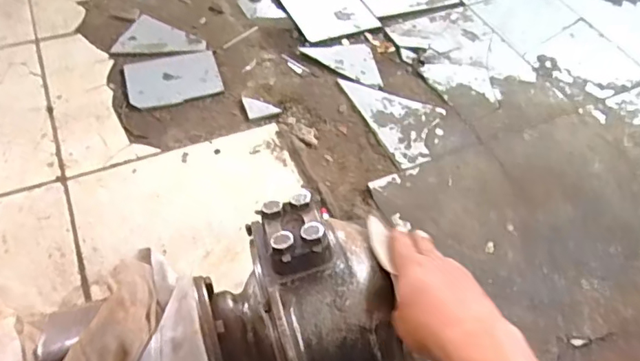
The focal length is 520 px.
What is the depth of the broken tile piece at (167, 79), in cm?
109.0
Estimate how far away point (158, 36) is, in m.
1.169
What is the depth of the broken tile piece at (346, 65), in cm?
115.5
